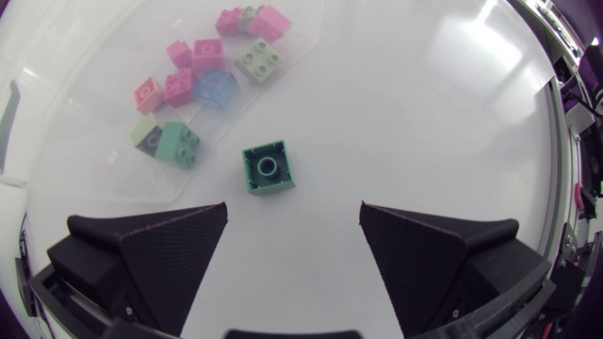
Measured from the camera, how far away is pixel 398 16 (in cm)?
21.2

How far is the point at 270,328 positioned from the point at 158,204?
14.6cm

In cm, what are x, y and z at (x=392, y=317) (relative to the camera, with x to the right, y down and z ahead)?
(7.8, 12.8, 11.7)

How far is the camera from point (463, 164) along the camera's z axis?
147 millimetres

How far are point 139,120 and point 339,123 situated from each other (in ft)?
0.725

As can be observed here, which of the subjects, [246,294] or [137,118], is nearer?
[246,294]

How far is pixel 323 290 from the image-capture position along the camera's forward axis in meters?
0.132

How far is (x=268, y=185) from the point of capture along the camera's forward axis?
15.2 centimetres

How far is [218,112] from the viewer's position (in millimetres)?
189

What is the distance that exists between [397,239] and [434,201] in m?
0.105

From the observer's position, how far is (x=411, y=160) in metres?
0.155

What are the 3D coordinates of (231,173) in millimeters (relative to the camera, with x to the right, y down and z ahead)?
(-50, 16, 169)

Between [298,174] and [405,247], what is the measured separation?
0.352 feet

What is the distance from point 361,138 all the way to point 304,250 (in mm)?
97

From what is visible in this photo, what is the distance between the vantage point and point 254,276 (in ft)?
0.463

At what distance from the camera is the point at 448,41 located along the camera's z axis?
193 mm

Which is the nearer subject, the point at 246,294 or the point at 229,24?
the point at 246,294

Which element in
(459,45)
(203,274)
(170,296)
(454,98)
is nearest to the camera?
(170,296)

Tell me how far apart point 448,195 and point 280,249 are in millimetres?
144

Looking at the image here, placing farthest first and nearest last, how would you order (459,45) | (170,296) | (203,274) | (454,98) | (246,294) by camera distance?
(459,45) → (454,98) → (246,294) → (203,274) → (170,296)

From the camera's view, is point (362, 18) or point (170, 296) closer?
point (170, 296)

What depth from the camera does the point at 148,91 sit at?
0.606 feet

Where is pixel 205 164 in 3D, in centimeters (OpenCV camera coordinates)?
(-7.5, 0.9, 17.4)
